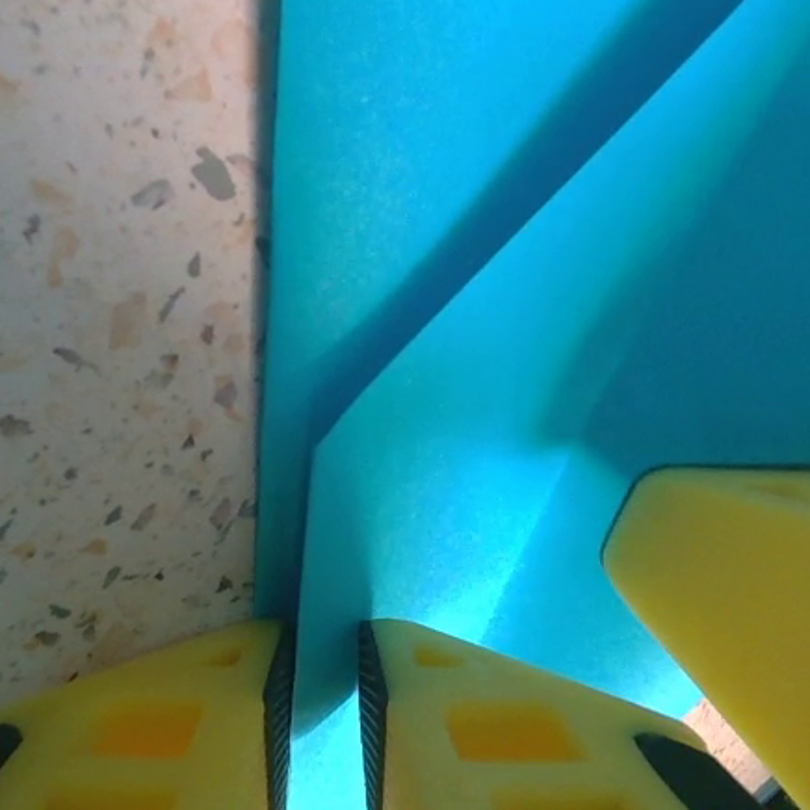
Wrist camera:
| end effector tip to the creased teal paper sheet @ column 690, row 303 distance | 7 cm. |
